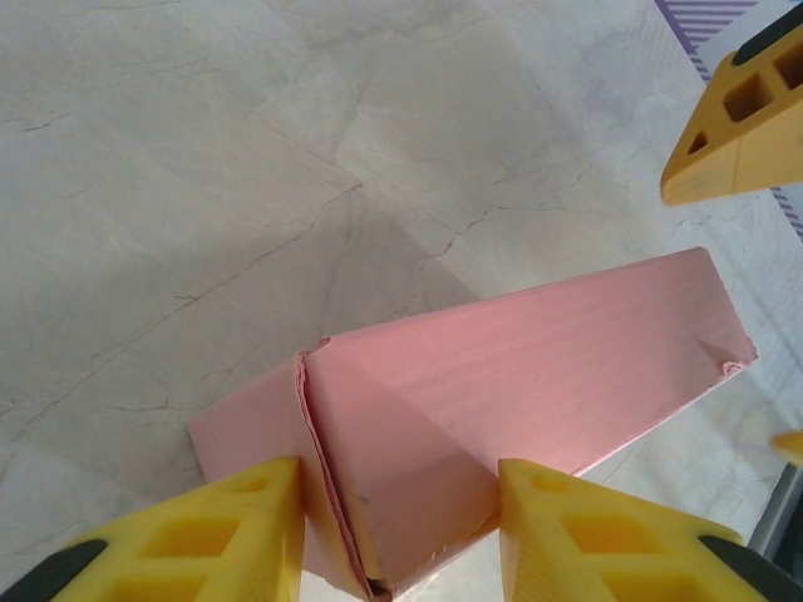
Camera frame question: should the TCP go up or down to point at the paper box at pixel <528, 376>? Answer: Up
How far is the paper box at pixel <528, 376> from where the picture was taken? Answer: 10.4 cm
If you want to line up with the paper box at pixel <528, 376>, is it a left or a right move? Answer: Right
